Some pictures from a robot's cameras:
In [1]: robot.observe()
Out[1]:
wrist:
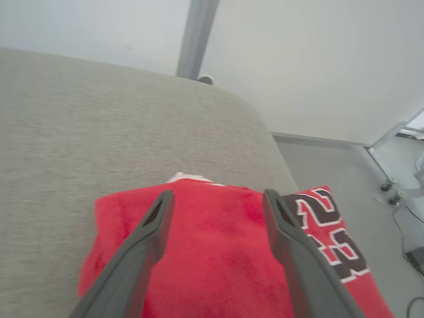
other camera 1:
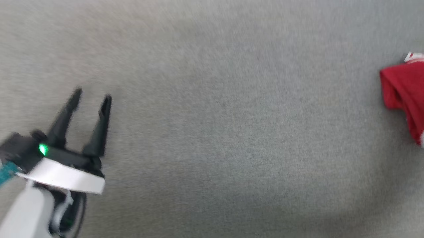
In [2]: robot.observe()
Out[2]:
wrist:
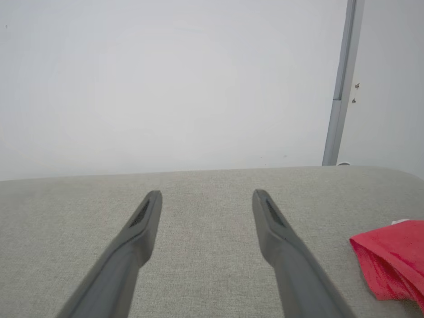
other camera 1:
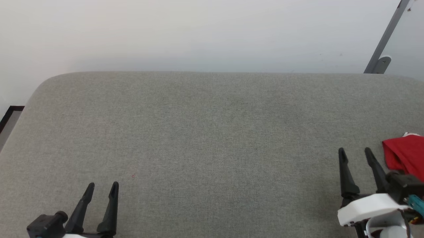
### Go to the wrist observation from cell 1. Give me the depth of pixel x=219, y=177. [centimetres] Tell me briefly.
Roughly 26.0 centimeters.

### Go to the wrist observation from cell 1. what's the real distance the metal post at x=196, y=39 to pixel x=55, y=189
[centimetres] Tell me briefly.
Approximately 45.0 centimeters.

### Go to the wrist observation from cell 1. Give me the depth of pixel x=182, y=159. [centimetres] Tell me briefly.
Roughly 25.6 centimeters.

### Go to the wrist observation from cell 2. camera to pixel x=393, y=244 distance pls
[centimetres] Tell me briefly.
Around 21.9 centimeters.

